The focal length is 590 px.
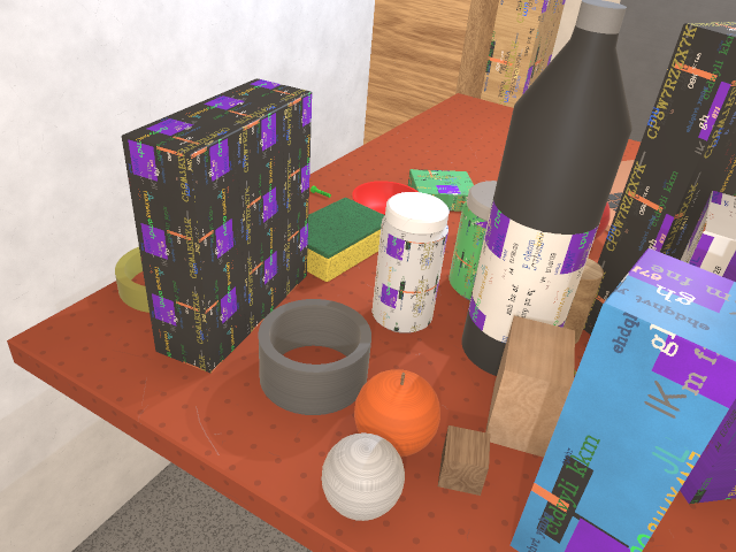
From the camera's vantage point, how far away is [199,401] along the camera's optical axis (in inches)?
19.24

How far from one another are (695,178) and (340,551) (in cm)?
39.5

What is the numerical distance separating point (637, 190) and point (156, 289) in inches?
16.43

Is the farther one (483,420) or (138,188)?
(483,420)

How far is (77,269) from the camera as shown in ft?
2.779

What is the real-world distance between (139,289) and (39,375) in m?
0.110

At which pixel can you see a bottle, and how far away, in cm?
(551,186), 43.1 cm

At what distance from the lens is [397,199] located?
21.02 inches

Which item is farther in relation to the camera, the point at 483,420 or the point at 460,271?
the point at 460,271

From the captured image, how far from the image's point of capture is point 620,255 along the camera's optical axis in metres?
0.546

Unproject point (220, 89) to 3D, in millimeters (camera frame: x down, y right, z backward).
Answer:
(-298, -235, -958)

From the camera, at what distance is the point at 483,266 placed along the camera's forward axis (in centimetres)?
51.0

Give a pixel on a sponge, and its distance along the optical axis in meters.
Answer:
[342, 237], 0.648 meters

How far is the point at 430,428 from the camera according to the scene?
1.419ft

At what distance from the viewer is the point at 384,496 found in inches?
15.10

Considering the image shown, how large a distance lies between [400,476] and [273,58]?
84.4 centimetres

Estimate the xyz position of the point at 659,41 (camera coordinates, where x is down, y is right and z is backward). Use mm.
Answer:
(-699, 871, -1743)

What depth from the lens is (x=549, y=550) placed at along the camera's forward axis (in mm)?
380
